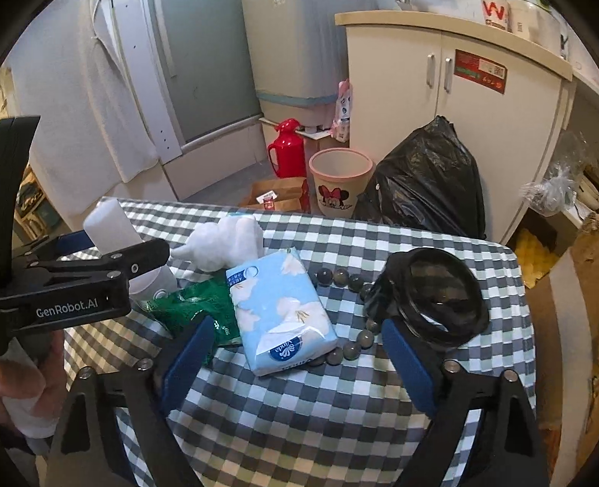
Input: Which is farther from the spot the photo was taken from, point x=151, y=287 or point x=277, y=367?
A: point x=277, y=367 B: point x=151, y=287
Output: B
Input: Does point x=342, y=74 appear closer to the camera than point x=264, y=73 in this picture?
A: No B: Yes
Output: B
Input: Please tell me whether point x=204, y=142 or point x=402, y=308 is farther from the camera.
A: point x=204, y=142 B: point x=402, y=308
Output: A
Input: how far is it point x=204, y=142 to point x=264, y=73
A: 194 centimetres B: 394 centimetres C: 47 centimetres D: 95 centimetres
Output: C
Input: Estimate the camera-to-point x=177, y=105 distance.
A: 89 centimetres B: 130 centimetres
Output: A
